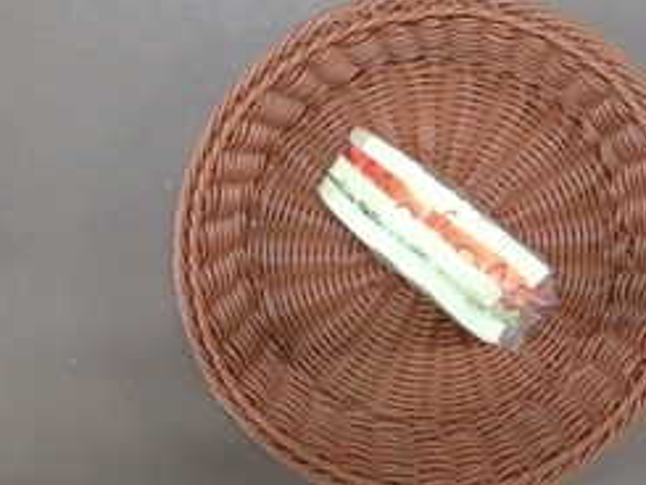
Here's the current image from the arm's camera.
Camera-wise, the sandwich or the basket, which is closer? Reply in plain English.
The sandwich is nearer the lens.
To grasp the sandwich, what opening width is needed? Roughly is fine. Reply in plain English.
It's about 2in across.
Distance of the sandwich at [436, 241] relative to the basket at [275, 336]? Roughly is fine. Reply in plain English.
It's about 6in.
